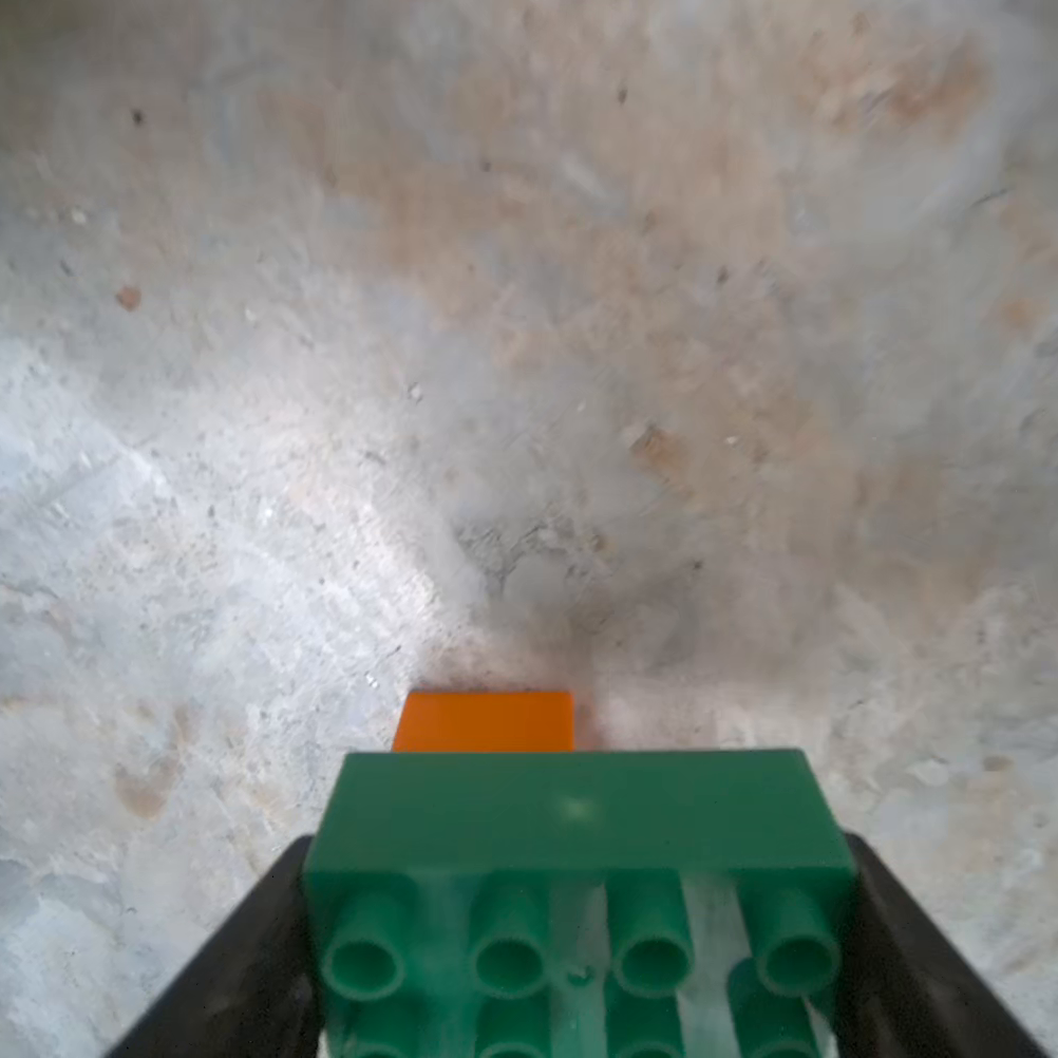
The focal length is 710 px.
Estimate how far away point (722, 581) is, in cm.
13.0
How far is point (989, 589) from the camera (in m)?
0.13
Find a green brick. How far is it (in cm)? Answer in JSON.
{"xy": [562, 906], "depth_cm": 7.6}
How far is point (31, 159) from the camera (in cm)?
10.9
